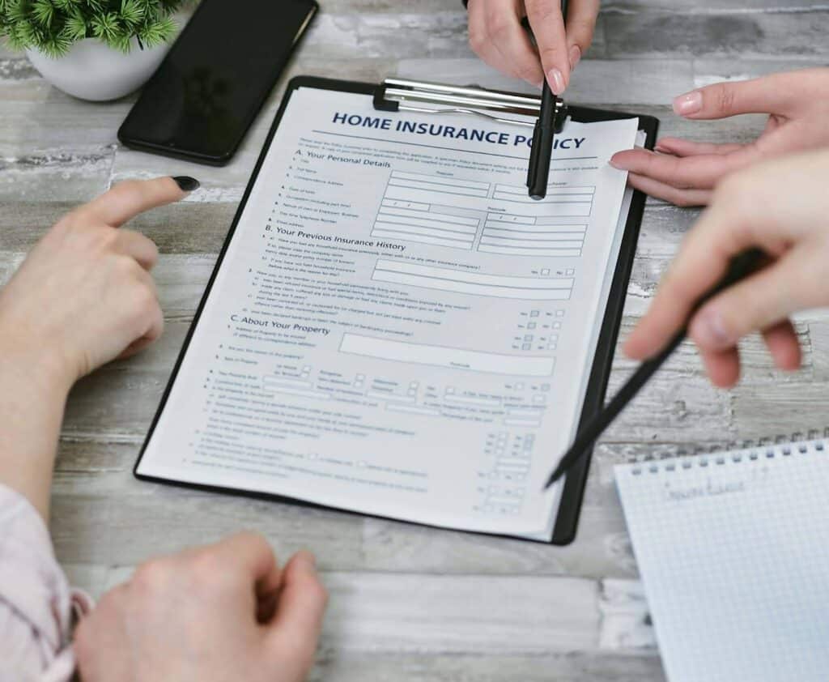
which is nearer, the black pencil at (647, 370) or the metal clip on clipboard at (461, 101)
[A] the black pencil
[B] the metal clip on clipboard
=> A
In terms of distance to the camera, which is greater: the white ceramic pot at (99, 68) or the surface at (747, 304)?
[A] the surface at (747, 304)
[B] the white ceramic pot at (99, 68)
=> B
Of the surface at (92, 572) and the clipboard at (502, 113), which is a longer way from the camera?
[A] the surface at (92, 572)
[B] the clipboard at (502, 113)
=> B
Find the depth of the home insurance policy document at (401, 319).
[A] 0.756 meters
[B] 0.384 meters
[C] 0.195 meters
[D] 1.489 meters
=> A
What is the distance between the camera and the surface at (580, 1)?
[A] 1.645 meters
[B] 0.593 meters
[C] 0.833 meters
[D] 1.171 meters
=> C
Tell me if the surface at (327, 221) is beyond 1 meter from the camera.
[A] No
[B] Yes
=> A
